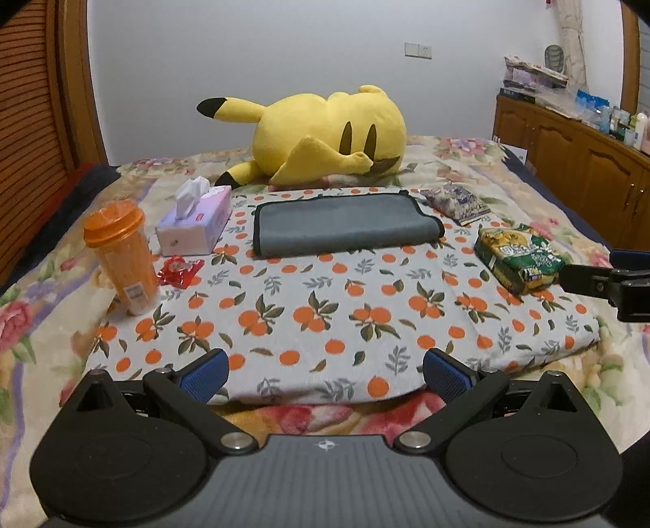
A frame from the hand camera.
Input: Give me the depth of the small red wrapper located at [180, 270].
Output: approximately 39 cm
Input: How far back from the lens is the sealed green snack bag located at [520, 260]?
Output: approximately 36 cm
Input: Can you tell me whether the purple snack packet located at [454, 202] or the orange bottle located at [122, 260] is closer to the camera?
Output: the orange bottle
Input: How far into the scene is the spot at pixel [313, 520], counting from the camera?
Output: approximately 4 cm
Input: nearer the camera? the orange-print cloth located at [325, 309] or the spot at pixel [262, 360]
Output: the spot at pixel [262, 360]
